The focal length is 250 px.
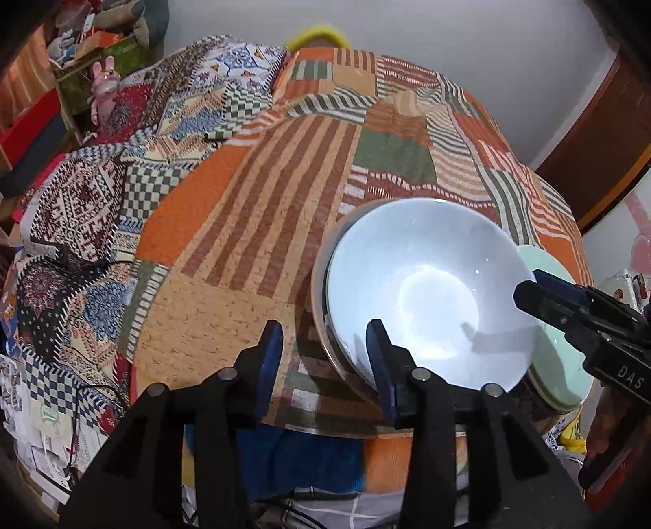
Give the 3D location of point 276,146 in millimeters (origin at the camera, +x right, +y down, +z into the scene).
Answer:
(-59, -137, 266)

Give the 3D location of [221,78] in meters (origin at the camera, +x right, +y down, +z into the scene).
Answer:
(-0.227, -0.398, 0.393)

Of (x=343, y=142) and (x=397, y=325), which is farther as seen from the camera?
(x=343, y=142)

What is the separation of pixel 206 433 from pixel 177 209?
9.02 inches

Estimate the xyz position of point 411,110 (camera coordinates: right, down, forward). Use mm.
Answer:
(176, -318, 427)

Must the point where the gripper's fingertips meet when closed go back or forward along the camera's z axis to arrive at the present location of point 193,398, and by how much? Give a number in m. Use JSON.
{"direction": "back", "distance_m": 0.066}

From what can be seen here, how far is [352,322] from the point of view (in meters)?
0.134

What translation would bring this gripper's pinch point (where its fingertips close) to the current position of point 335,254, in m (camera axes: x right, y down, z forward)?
(0.005, -0.040, 0.012)

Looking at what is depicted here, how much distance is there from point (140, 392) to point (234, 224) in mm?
164

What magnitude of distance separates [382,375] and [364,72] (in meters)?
0.702

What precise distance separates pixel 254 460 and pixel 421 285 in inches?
6.45

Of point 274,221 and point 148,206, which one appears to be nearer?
point 274,221

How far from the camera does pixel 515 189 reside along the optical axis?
0.288 metres

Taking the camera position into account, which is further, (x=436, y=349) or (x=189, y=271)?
(x=189, y=271)

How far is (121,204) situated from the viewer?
12.69 inches

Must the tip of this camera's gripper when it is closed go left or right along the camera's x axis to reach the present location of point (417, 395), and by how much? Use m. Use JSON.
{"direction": "right", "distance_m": 0.029}

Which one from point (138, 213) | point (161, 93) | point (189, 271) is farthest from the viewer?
point (161, 93)

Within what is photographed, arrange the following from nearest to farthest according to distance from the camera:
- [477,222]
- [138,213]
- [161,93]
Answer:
[477,222] → [138,213] → [161,93]

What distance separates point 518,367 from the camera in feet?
0.365

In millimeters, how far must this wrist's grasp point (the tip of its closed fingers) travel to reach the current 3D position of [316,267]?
36

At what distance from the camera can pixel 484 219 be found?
0.158 metres

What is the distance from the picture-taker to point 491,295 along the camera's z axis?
6.09 inches

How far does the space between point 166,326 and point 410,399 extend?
0.166 metres

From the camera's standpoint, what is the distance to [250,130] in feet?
0.954

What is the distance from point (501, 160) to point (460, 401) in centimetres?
44.9

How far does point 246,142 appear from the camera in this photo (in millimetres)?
278

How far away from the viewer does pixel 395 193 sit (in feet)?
0.821
